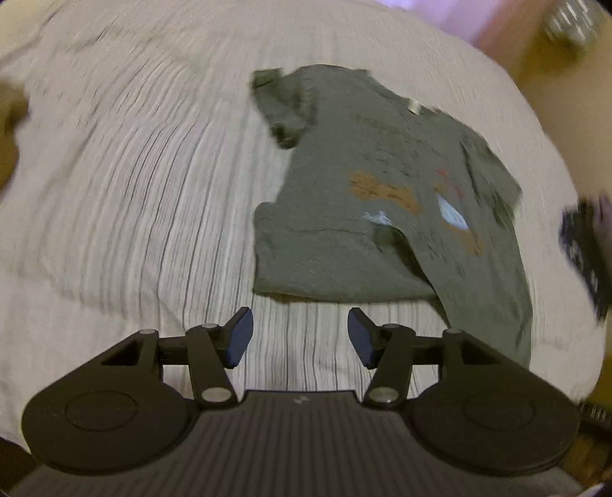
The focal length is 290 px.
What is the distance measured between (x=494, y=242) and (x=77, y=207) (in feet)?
1.77

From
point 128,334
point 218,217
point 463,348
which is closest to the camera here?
point 463,348

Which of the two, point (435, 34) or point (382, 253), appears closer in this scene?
point (382, 253)

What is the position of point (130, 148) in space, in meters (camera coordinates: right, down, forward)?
(-0.194, -0.110, 0.268)

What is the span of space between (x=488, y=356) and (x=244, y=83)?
0.42m

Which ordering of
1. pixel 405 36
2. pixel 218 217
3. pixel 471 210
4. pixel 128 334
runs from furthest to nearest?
pixel 405 36 > pixel 471 210 > pixel 218 217 > pixel 128 334

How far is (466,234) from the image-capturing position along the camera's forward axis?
349mm

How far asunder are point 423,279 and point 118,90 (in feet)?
1.55

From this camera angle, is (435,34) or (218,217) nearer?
(218,217)

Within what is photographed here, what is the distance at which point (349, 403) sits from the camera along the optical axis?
5.8 centimetres

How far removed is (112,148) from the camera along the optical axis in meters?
0.26

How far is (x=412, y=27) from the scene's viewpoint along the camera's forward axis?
0.66 m

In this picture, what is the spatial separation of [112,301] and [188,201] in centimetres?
12.1

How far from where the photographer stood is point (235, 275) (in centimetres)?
24.8

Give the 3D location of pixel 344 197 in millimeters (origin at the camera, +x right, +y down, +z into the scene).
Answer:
(48, -55, 317)

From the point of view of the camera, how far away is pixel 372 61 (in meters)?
0.48

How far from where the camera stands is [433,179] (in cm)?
37.7

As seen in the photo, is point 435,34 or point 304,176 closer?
point 304,176

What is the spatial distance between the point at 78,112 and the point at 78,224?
18.8cm

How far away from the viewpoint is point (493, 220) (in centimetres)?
38.3

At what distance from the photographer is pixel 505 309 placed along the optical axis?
12.36 inches

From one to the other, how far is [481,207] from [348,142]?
9.40 inches

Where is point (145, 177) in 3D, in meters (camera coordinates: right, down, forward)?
(-0.162, -0.072, 0.259)
